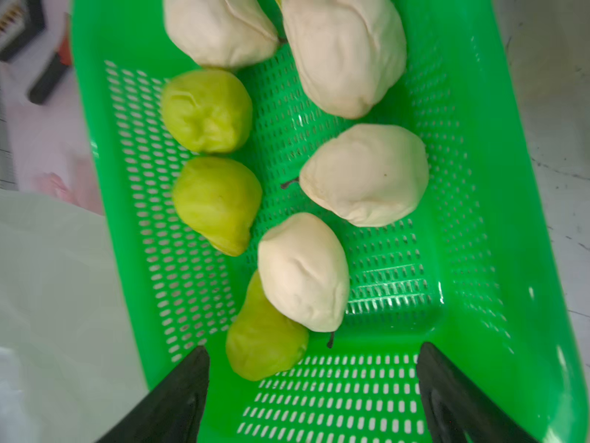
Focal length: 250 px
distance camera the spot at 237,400 8.4 in
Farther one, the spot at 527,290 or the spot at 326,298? the spot at 326,298
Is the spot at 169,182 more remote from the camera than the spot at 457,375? yes
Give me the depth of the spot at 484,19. 3.5 in
